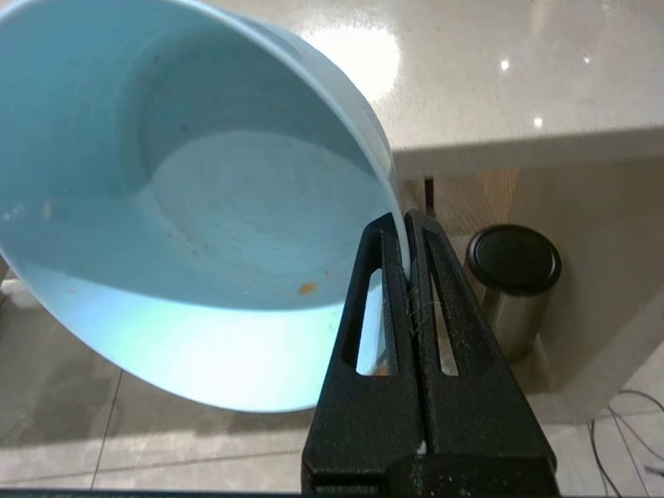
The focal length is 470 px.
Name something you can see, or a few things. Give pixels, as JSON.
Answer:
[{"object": "dish", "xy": [151, 202]}]

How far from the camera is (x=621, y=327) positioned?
808 mm

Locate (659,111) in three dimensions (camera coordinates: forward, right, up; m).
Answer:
(0.432, 0.321, 0.135)

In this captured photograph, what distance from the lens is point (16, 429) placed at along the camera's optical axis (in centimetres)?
119.5

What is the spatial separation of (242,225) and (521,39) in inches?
19.96

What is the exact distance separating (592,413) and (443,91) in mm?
855

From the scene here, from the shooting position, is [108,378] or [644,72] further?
[108,378]

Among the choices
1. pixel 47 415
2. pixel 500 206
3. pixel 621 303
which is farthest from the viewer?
pixel 500 206

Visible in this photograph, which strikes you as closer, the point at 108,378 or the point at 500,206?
the point at 108,378

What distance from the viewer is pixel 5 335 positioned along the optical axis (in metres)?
1.383

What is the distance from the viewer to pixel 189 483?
105.3cm

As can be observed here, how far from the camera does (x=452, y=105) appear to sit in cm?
46.3

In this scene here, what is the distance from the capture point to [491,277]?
38.09 inches

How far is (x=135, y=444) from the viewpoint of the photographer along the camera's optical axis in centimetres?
113.3

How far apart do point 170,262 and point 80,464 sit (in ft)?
3.881

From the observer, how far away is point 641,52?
50.4cm

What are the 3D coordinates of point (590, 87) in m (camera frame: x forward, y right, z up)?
(0.467, 0.270, 0.169)

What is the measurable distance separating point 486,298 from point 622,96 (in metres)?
0.586
